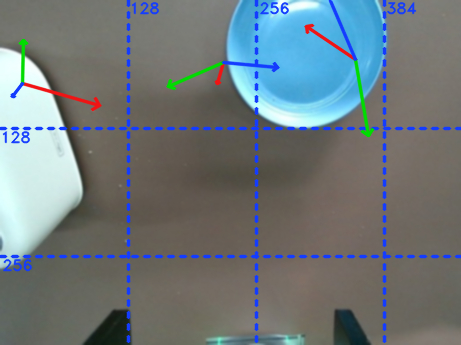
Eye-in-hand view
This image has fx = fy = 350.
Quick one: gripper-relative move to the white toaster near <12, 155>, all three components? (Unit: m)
0.246 metres to the left, 0.077 metres up, 0.202 metres forward.
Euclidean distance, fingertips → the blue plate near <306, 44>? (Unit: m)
0.378 metres.
